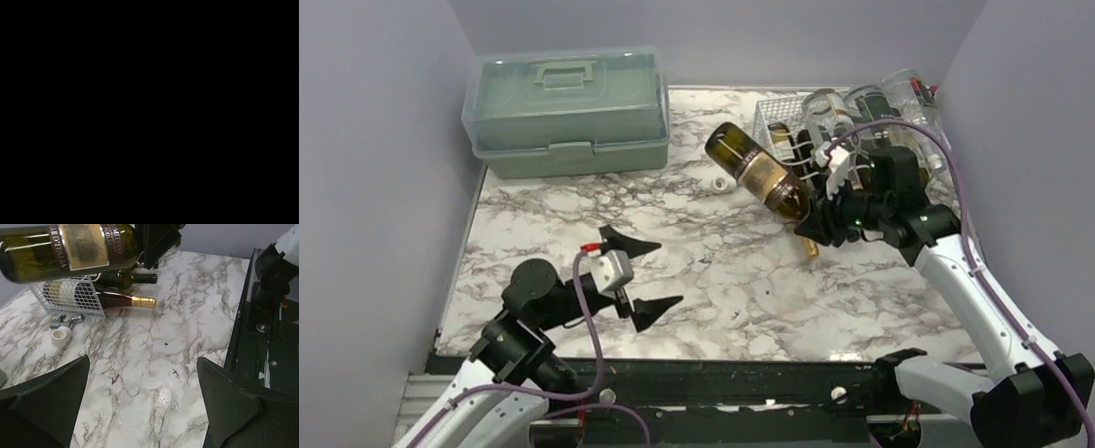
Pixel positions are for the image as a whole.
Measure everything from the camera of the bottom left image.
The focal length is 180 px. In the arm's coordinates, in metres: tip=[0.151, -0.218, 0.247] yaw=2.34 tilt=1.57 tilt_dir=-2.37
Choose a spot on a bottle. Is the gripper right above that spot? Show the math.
Bottle: pixel (70, 248)
Spot straight below the gripper: (163, 432)
Offset right in the picture ≈ -0.106 m
Offset up in the picture ≈ 0.184 m
Picture right, in the arm's axes = (cos(yaw), sin(yaw)) = (cos(2.34), sin(2.34)) = (-0.696, 0.718)
Picture up, in the arm's axes = (-sin(yaw), cos(yaw)) = (-0.718, -0.696)
Move = offset right × picture right + offset up × picture up = -0.106 × (-0.696, 0.718) + 0.184 × (-0.718, -0.696) = (-0.058, -0.204) m
Goal = tip + move = (0.151, -0.218) + (-0.058, -0.204) = (0.093, -0.422) m
Distance to move = √((-0.058)² + (-0.204)²) = 0.212 m
Lined up (within 0.02 m)? 0.212 ≥ 0.02, so no
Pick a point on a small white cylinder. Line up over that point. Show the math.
Small white cylinder: pixel (61, 336)
Spot straight below the gripper: (163, 432)
Offset right in the picture ≈ -0.240 m
Offset up in the picture ≈ 0.212 m
Picture right, in the arm's axes = (cos(yaw), sin(yaw)) = (cos(2.34), sin(2.34)) = (-0.696, 0.718)
Picture up, in the arm's axes = (-sin(yaw), cos(yaw)) = (-0.718, -0.696)
Move = offset right × picture right + offset up × picture up = -0.240 × (-0.696, 0.718) + 0.212 × (-0.718, -0.696) = (0.015, -0.320) m
Goal = tip + move = (0.151, -0.218) + (0.015, -0.320) = (0.166, -0.538) m
Distance to move = √(0.015² + (-0.320)²) = 0.320 m
Lined up to begin with (within 0.02 m)? 0.320 ≥ 0.02, so no
